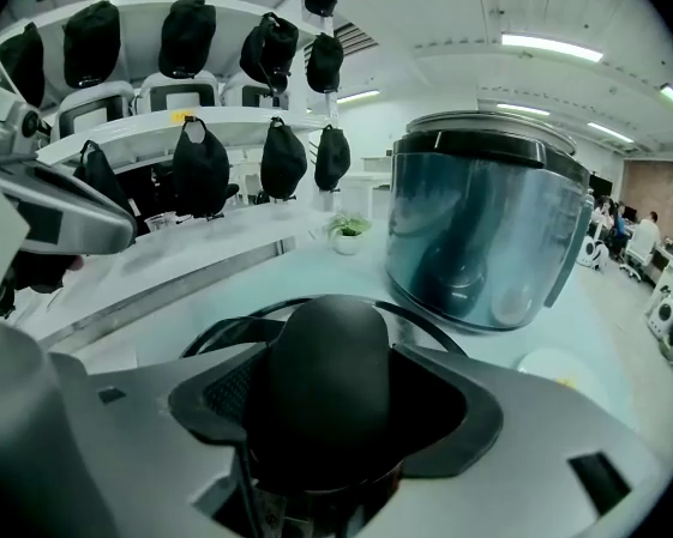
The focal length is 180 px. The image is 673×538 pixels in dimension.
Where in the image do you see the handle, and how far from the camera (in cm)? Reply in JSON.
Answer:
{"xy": [332, 364], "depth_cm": 8.7}

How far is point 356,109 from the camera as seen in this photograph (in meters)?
3.63

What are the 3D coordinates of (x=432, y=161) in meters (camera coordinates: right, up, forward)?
(0.086, 0.093, 0.134)

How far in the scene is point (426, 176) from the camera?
14.8 cm

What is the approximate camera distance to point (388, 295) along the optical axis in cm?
25.3

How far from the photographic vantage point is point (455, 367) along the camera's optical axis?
0.223ft

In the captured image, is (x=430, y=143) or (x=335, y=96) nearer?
(x=430, y=143)

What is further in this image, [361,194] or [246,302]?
[361,194]

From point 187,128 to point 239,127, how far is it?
0.686 ft

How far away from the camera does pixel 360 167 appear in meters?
4.29

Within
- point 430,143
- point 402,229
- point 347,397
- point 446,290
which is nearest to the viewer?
point 347,397

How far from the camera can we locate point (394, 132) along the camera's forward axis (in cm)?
346.6

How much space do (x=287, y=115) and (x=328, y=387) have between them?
71.7cm

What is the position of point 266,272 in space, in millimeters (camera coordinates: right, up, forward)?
(-123, -7, 306)

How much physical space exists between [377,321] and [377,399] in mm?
45

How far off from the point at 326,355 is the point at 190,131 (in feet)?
1.84

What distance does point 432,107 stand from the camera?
2.77m

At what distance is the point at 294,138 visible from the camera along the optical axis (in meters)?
0.46
